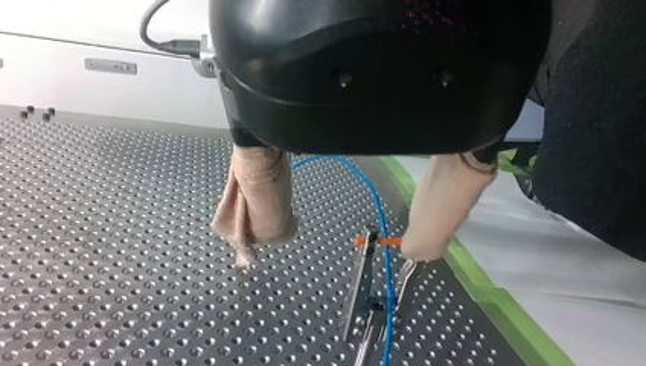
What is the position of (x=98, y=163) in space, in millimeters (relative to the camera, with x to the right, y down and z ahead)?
(-294, -43, 595)

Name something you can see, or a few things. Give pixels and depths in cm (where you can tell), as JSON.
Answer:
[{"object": "small tag", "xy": [378, 241]}, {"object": "orange-clipped post", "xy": [364, 281], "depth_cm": 21.2}]

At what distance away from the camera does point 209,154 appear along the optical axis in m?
0.695

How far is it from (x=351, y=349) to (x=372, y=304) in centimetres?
17.2

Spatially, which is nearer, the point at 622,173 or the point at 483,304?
the point at 483,304

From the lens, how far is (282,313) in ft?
1.303

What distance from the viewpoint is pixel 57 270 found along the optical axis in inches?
15.52

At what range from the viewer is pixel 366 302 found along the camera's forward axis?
0.722 ft

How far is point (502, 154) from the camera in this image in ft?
3.228

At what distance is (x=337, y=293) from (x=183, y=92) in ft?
2.392

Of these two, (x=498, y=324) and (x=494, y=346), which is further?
(x=498, y=324)

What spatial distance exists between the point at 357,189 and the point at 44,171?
0.400 m

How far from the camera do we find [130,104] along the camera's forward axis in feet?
3.295

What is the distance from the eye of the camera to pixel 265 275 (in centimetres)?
44.8

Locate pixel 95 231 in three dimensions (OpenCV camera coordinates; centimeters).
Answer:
(-23.0, 3.3, 45.8)

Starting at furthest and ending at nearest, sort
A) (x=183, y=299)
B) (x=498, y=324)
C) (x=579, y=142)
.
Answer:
(x=579, y=142) > (x=498, y=324) > (x=183, y=299)

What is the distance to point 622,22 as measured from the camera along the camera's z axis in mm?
711
